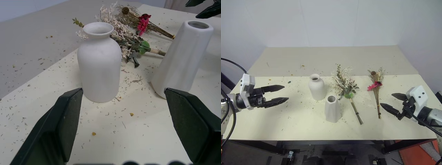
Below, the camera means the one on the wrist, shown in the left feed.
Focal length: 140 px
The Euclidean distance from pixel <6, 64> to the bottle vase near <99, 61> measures 29.5 centimeters.
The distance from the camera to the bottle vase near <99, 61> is 20.5 centimeters.
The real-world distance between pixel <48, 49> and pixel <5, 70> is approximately 12.5 centimeters.
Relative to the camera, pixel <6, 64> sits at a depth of 35.2 centimeters.
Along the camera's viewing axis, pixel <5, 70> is 33.6 centimeters out.
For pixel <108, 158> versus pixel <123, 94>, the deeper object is pixel <123, 94>.
